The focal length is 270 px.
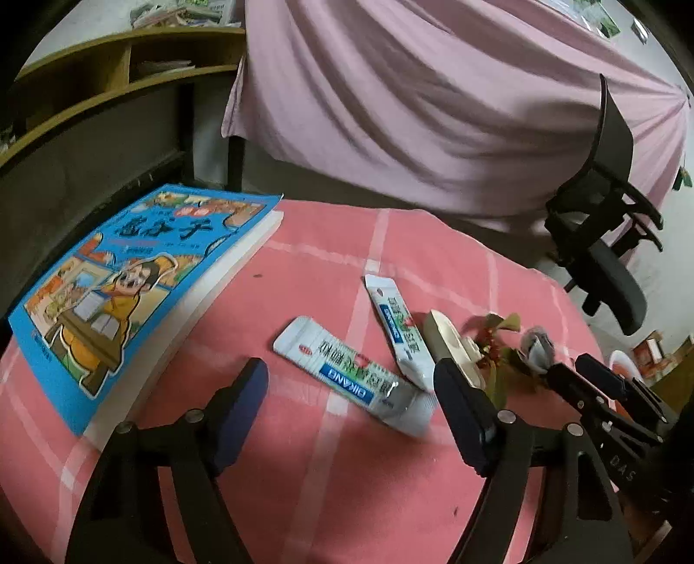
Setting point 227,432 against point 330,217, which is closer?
point 227,432

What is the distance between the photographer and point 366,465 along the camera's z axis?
3.79 inches

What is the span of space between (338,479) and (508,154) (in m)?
0.975

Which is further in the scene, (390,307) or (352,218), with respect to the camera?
(352,218)

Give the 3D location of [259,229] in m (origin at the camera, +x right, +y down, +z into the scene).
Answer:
(-0.063, -0.046, 0.179)

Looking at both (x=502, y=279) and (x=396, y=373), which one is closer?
(x=396, y=373)

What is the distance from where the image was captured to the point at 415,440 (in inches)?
4.28

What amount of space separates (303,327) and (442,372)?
2.57 inches

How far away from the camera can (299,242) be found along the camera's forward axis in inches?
7.45

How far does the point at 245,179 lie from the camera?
1028mm

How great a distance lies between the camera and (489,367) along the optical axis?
139mm

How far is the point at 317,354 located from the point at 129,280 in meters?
0.112

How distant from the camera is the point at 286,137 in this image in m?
0.747

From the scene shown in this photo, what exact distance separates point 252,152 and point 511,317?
3.566ft

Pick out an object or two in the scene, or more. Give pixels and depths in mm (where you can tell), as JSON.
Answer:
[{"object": "blue band", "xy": [345, 384]}, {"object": "blue picture book", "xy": [130, 300], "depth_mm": 100}, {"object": "pink checked tabletop", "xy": [304, 499], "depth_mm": 81}]

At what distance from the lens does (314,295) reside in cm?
15.5

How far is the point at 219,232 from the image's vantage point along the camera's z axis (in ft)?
0.501

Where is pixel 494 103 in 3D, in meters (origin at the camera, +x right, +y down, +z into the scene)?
(0.450, -0.587, 0.570)
